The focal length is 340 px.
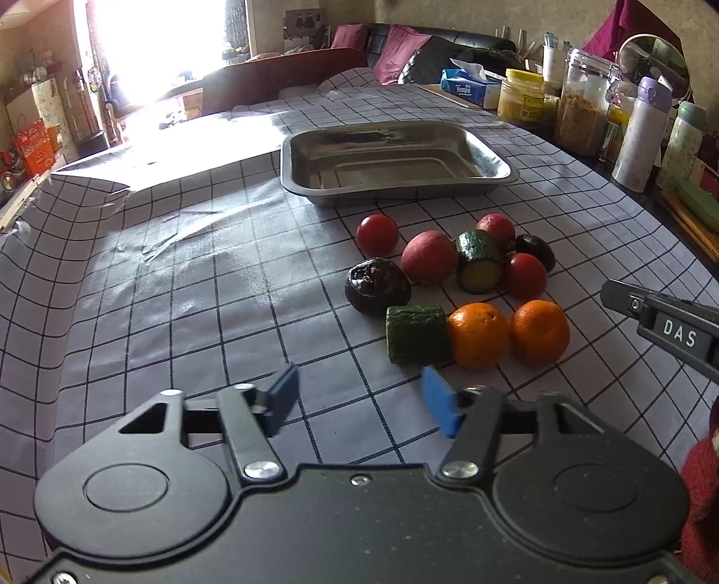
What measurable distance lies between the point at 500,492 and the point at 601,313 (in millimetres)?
247

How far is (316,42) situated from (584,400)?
4.386 metres

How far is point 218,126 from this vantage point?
1.770 feet

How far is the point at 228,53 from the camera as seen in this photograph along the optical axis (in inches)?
121.55

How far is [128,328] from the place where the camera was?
0.727ft

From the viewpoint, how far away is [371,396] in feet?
0.619

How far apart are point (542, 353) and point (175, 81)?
476.6 centimetres

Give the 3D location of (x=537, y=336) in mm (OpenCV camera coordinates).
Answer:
(105, 27, 183)

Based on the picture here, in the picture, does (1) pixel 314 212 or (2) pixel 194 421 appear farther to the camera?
(1) pixel 314 212

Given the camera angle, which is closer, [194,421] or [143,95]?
[194,421]

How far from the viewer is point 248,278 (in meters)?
0.258

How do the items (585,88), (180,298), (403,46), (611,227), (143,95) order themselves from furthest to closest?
(143,95) → (403,46) → (585,88) → (611,227) → (180,298)

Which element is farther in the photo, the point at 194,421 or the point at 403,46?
the point at 403,46

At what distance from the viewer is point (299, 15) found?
295.1cm

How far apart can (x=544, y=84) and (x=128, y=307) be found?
2.509 feet

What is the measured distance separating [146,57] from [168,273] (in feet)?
15.065

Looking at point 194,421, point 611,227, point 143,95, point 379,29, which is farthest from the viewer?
point 143,95

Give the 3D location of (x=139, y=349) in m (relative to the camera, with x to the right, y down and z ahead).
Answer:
(-0.167, 0.043, 0.208)

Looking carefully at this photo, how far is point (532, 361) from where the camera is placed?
19.1 cm

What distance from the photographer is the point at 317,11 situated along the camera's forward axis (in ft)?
9.786

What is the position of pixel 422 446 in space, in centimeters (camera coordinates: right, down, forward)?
(3.2, 8.4, 16.7)

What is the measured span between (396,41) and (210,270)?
2.558m

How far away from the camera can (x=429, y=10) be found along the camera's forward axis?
192.1 centimetres
